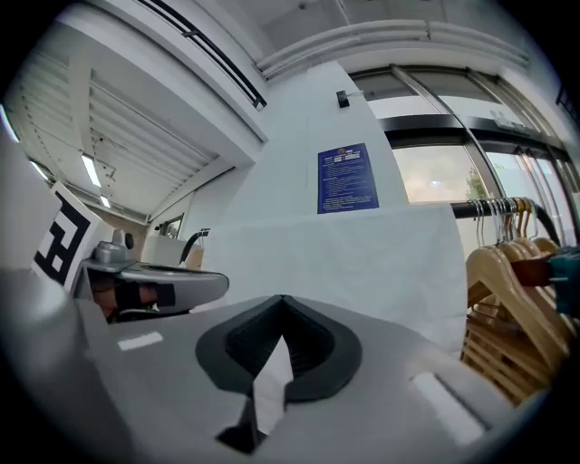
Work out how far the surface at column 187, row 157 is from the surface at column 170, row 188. 122.9cm.
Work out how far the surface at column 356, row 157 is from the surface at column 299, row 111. 90.8cm.
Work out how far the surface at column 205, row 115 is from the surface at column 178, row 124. 27.4cm.
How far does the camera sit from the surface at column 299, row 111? 110.2cm.
